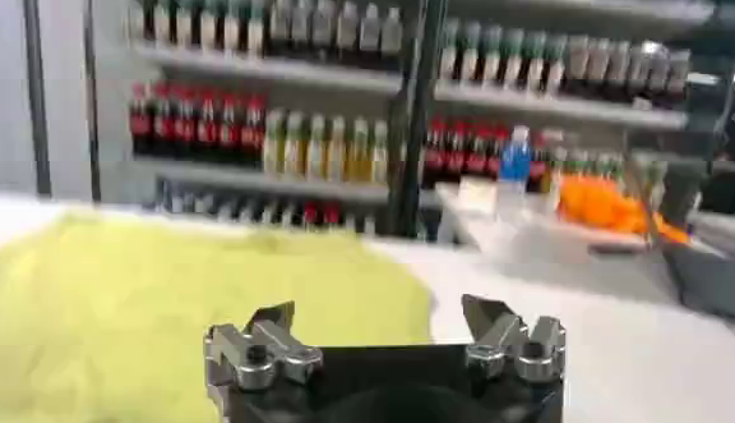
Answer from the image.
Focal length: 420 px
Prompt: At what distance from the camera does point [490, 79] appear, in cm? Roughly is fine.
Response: About 135 cm.

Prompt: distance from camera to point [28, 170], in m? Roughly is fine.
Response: About 2.03 m.

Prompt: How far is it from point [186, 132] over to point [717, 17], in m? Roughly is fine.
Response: About 1.72 m.

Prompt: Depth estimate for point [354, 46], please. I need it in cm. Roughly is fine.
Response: About 140 cm.

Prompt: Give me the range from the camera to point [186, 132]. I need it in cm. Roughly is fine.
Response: About 133 cm.

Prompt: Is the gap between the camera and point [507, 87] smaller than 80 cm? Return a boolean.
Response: False

